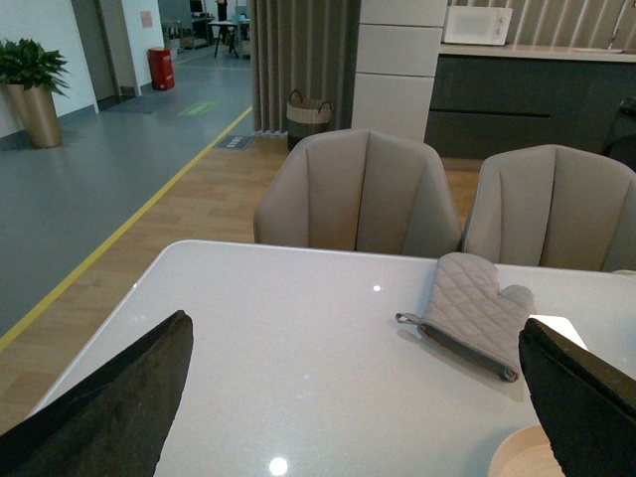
Operator: Move the jaws to point at the plate at column 524, row 456: how far each way in centimeters? No need to be exact.
Robot: 21 right and 34 down
Operator: how far ahead along the gripper direction is the plate at column 524, row 456
(in centimeters) No need to be exact. Leave out the unit.
Robot: 17
